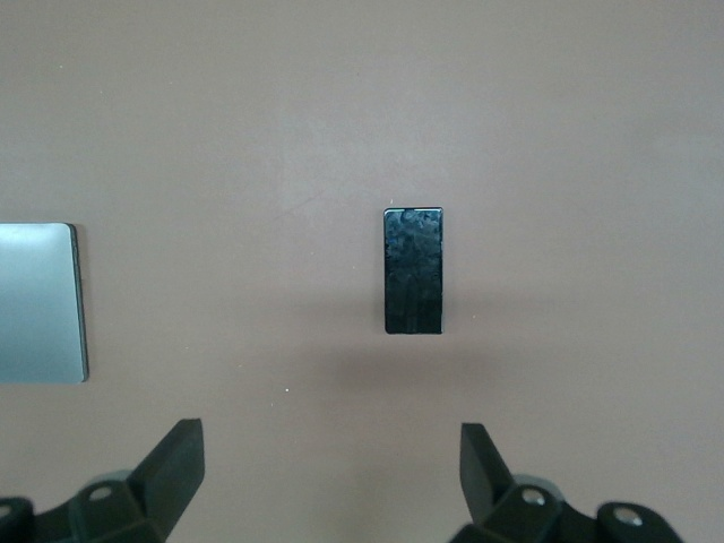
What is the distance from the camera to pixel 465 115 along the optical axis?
525 millimetres

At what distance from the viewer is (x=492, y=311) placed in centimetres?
54.9

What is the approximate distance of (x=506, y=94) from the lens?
0.52m

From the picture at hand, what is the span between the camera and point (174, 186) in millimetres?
551

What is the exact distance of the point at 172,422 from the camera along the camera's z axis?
58.6 centimetres

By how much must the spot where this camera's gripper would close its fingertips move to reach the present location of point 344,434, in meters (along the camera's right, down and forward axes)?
(-0.016, 0.153, 0.412)

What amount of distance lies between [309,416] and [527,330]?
30.2cm

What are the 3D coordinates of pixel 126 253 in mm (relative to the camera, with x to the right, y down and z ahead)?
(-309, -25, 563)

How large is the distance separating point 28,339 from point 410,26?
630 mm

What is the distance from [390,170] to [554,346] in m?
0.30

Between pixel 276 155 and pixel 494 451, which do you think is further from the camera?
pixel 276 155

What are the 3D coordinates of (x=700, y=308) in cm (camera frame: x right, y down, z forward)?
(41.5, 4.3, 53.6)

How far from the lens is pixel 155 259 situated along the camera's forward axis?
56.2 centimetres

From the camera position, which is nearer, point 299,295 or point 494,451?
point 494,451

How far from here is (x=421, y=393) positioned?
1.853 ft

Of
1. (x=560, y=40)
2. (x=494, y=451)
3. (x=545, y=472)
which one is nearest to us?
(x=494, y=451)

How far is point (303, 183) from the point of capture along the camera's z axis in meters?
0.54

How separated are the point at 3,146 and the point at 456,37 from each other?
1.914 ft

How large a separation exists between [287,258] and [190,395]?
227 mm

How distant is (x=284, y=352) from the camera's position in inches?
22.35

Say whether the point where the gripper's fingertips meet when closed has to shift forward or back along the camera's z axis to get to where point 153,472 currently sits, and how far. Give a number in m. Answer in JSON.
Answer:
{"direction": "back", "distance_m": 0.047}

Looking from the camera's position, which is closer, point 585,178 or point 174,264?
point 585,178

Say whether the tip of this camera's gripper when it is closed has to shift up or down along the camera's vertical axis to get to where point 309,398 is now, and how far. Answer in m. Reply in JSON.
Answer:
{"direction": "down", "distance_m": 0.105}

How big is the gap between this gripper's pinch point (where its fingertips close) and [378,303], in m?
0.39

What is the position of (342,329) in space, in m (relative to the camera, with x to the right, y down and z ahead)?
(-0.029, 0.072, 0.561)

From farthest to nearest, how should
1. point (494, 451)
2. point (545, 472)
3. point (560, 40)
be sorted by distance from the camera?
point (545, 472), point (560, 40), point (494, 451)

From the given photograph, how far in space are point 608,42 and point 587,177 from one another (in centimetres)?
15.6
